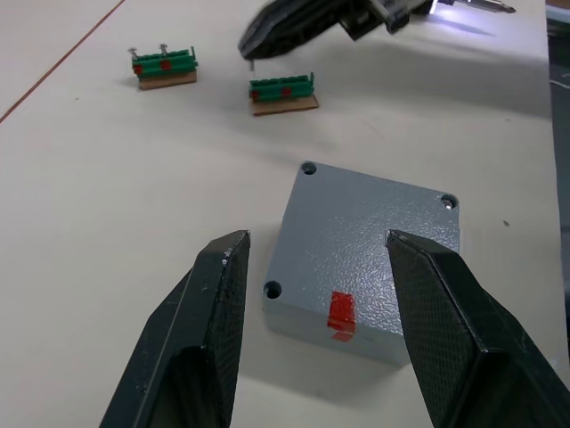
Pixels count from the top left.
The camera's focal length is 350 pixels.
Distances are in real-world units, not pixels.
The distance separating the spot at column 360, row 239 and the spot at column 452, row 333 is roughly 3 inches.
As the crow flies, the lid at column 370, row 232 to the spot at column 369, row 372 is 3 inches.
Straight-line distance, the spot at column 232, row 263 to the spot at column 377, row 302: 3 inches.
As for the spot at column 232, row 263 and the lid at column 370, row 232, the farther away is the lid at column 370, row 232.
The spot at column 360, row 239 sits 6 inches from the camera.
The spot at column 211, row 276 has a depth from the camera of 3 inches.
The nearer to the camera, of the spot at column 377, row 302 and the spot at column 452, row 333, is the spot at column 452, row 333.
